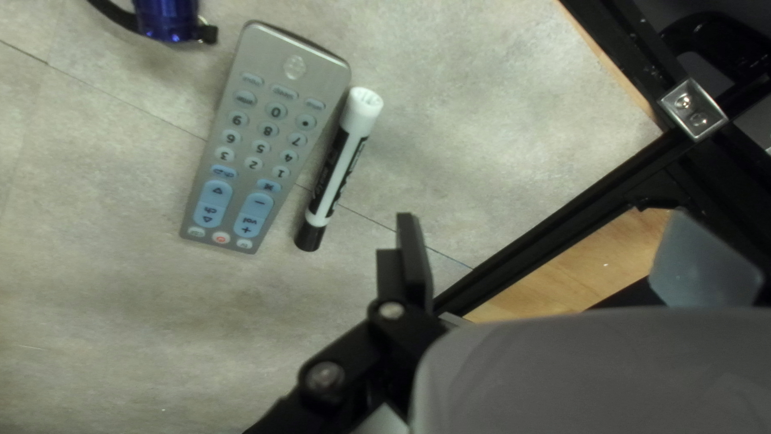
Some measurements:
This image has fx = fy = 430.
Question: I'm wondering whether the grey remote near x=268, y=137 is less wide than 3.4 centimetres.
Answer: no

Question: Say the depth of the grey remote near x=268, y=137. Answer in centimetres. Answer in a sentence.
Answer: The grey remote near x=268, y=137 sits 21.3 centimetres from the camera.

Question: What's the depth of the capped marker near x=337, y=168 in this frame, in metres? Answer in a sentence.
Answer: In this image, the depth of the capped marker near x=337, y=168 is roughly 0.243 metres.

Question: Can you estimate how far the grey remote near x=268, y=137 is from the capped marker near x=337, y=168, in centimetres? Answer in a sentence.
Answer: Between the capped marker near x=337, y=168 and the grey remote near x=268, y=137, the distance is 4.5 centimetres.

